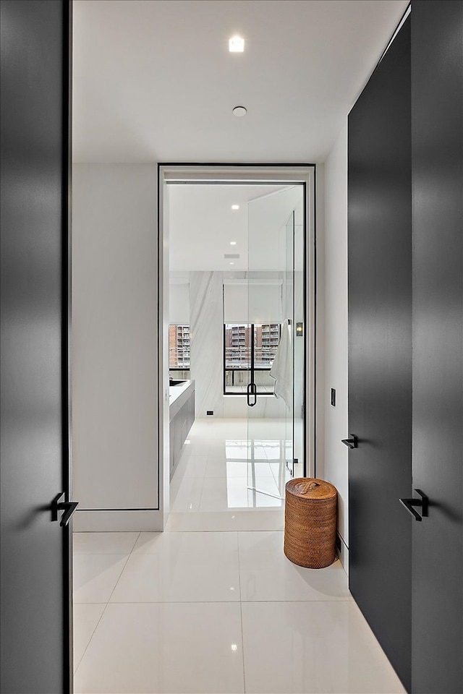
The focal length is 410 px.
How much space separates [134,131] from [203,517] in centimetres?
270

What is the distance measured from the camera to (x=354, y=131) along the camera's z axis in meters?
2.12

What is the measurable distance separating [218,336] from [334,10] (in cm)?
604

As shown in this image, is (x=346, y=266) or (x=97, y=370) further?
(x=97, y=370)

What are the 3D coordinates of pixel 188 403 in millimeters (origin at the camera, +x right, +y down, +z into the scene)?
(-598, 789, 5707)

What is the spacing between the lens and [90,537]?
2830mm

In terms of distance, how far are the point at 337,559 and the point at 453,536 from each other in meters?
1.75

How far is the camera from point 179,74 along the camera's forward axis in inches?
75.0

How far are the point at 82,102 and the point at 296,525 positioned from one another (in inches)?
104

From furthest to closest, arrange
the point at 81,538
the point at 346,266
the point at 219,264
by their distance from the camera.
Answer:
the point at 219,264
the point at 81,538
the point at 346,266

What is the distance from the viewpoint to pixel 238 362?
7402 millimetres

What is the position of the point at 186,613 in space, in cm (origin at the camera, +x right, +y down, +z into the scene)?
(-22, 132, 204)

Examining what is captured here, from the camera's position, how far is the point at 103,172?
9.46ft

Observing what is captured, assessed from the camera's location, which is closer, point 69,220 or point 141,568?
point 69,220

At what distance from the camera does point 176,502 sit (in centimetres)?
346

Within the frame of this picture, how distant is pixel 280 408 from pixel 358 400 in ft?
4.32

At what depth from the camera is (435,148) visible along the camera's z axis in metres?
1.10

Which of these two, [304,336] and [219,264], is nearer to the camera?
[304,336]

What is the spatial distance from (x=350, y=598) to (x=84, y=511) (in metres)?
1.84

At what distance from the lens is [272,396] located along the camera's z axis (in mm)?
3420

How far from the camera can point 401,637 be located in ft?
5.19

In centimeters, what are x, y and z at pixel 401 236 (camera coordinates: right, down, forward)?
(65, -42, 157)

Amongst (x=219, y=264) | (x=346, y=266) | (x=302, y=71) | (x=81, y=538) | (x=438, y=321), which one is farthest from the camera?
(x=219, y=264)
